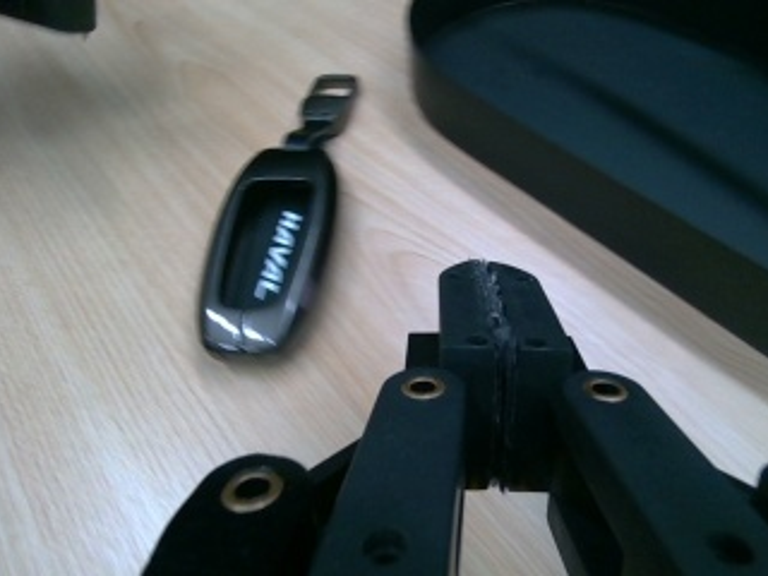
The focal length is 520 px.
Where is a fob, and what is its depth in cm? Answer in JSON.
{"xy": [274, 226], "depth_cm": 17.4}
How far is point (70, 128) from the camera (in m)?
0.232
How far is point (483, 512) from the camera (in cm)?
13.2
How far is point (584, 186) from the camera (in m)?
0.175
